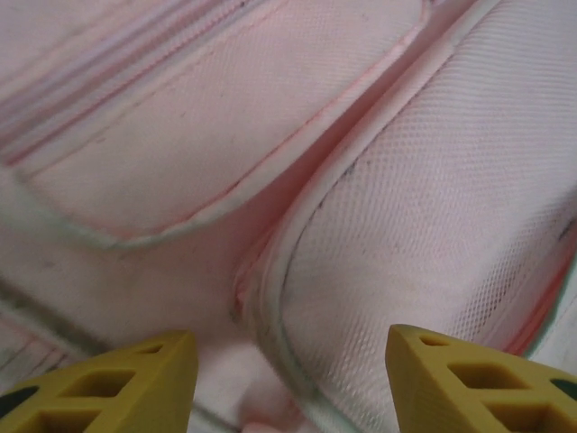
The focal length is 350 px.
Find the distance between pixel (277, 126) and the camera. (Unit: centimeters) I'd estimate 9.2 cm.
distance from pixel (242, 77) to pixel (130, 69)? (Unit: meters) It's about 0.026 m.
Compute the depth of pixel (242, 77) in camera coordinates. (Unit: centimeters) The camera is 8.7 cm from pixel (242, 77).
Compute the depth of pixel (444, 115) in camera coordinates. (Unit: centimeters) Its depth is about 10.6 cm.
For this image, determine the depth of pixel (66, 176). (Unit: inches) About 2.9 in from the camera.
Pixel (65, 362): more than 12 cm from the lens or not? Nope.
